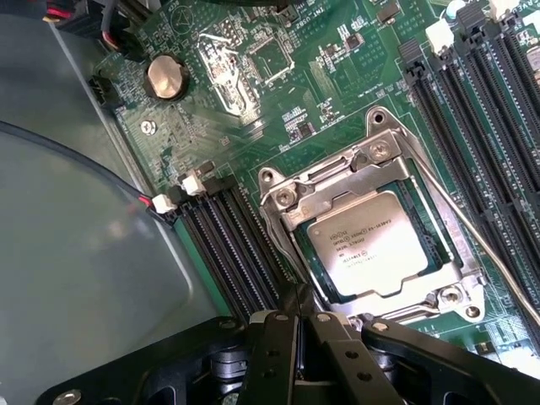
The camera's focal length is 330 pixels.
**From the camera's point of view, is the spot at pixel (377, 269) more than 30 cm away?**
no

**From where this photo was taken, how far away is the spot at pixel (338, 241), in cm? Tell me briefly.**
It's 15.1 cm away.

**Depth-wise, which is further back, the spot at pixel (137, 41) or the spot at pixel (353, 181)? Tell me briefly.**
The spot at pixel (137, 41), I'd say.

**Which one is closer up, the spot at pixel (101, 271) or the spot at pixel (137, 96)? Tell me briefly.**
Looks like the spot at pixel (101, 271).

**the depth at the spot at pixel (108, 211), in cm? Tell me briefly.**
Estimated at 15.5 cm.

